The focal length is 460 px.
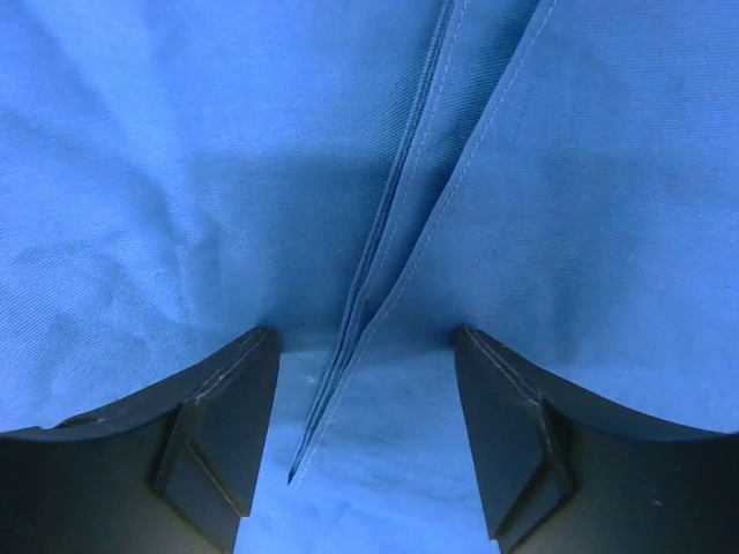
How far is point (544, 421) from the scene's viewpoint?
0.08 m

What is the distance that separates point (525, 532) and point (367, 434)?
0.09 meters

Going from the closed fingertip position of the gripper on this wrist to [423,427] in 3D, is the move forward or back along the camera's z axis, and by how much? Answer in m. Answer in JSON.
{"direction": "forward", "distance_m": 0.022}

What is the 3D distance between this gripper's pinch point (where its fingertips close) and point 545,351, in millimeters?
63

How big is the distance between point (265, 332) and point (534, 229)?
0.279ft

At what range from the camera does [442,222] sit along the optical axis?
0.427 ft

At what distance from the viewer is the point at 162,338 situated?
15.2cm

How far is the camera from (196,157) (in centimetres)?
12.2

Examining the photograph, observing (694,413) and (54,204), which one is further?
(694,413)

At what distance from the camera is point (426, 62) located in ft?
0.36

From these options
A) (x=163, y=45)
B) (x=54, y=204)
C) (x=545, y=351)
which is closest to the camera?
(x=163, y=45)

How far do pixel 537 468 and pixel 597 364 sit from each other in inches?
3.54

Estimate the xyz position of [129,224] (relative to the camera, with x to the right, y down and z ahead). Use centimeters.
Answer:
(-6.9, -1.5, 13.1)

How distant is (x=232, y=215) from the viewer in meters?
0.13

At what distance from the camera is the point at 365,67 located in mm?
110

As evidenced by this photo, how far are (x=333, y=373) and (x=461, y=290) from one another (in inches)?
2.10

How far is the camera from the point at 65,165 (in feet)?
0.40

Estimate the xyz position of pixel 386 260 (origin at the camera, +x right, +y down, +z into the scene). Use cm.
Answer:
(0.6, -0.4, 13.5)

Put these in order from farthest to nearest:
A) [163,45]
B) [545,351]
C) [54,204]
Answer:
[545,351]
[54,204]
[163,45]

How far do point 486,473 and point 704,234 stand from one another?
9.4 cm

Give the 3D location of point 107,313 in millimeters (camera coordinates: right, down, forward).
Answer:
(-84, 12, 147)

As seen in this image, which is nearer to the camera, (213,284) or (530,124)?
(530,124)

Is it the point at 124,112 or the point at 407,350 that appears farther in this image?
the point at 407,350

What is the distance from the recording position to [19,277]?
141 millimetres

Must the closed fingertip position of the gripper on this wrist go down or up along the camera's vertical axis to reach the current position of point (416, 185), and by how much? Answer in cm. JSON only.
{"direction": "up", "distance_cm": 4.3}

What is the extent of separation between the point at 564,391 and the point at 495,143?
0.214 feet

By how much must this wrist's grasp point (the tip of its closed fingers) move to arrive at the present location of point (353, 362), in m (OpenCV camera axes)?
(-0.002, 0.011, 0.006)
